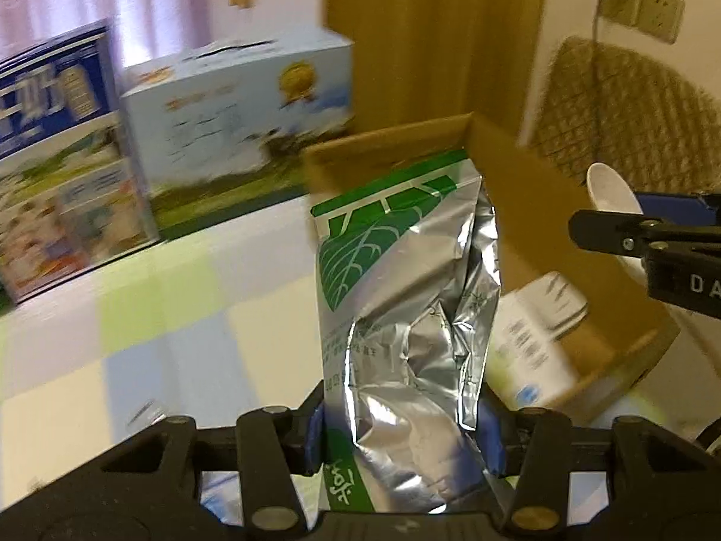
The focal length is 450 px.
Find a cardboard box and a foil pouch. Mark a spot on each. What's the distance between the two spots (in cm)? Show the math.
Cardboard box: at (221, 117), depth ~ 43.7 cm
Foil pouch: at (407, 257), depth ~ 13.6 cm
Gap in the image plane ~ 26.7 cm
Depth gap = 43.7 - 13.6 = 30.1 cm
Straight-line distance = sqrt(gap in the image plane**2 + depth gap**2) = sqrt(26.7**2 + 30.1**2) = 40.2 cm
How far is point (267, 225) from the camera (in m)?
0.526
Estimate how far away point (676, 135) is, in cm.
61.5
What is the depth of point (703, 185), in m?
0.596
